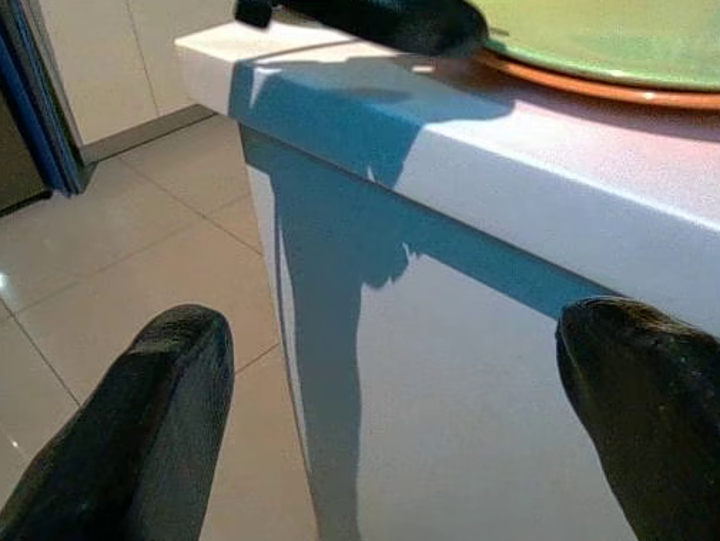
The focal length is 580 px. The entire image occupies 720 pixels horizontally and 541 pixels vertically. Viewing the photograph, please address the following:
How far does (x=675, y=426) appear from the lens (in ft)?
0.228

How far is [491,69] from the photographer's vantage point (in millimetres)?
263

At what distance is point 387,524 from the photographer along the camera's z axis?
499 mm

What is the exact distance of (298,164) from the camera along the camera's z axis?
1.074 ft

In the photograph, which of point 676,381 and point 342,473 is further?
point 342,473

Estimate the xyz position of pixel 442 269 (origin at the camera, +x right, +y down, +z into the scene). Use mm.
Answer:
(38, -1, 274)

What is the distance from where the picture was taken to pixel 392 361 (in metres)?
0.355

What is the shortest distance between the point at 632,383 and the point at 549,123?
15.7cm

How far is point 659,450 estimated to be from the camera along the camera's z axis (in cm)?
7.3

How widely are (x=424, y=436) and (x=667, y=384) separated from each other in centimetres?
31.4

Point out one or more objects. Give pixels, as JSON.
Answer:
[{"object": "plates", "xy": [649, 17]}]

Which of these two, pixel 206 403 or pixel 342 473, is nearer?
pixel 206 403

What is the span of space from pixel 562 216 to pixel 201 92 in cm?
23.8

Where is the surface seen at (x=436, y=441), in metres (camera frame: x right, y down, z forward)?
(0.048, 0.108, 0.362)

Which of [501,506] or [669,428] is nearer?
[669,428]

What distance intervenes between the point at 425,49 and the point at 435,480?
0.946 feet

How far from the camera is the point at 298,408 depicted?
527 mm

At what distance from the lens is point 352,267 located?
0.338 m
